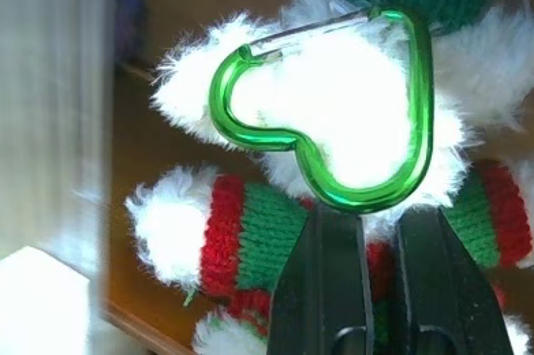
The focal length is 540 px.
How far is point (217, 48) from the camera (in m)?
0.102
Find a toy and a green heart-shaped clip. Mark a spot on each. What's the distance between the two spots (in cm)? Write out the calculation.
Toy: at (216, 235), depth ≈ 10.0 cm
Green heart-shaped clip: at (353, 200), depth ≈ 9.3 cm
Difference across the image ≈ 2.6 cm
Depth difference = 10.0 − 9.3 = 0.7 cm
Straight-line distance = √(difference across the image² + depth difference²) = √(2.6² + 0.7²) = 2.7 cm
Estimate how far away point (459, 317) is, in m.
0.074
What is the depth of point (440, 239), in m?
0.090
